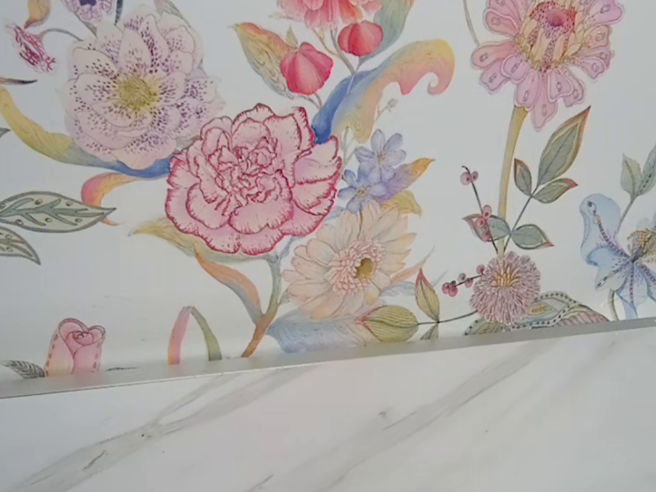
Q1. Estimate the real-world distance between the point at column 279, row 40 and the point at column 428, row 271.
A1. About 268 millimeters.

Q2. Depth to the point at column 279, row 40, please.
A2. About 507 millimeters.

Q3. Pick the farther one: the point at column 375, row 80 or the point at column 35, row 59.
A3. The point at column 375, row 80.

Q4. Check which of the point at column 428, row 271 and the point at column 349, row 425 is farther from the camera.
A4. The point at column 428, row 271.

Q5. What's the z-distance of the point at column 120, row 33 from the camera?
A5. About 475 millimeters.

Q6. What's the distance between the point at column 120, row 33 and the point at column 256, row 130?
A6. About 124 millimeters.

Q7. How far is the point at column 256, row 130 from me, looking through this camera?
A7. About 531 millimeters.

Q8. How far is it from the point at column 375, row 80 over to the point at column 35, row 59?
A8. About 269 millimeters.

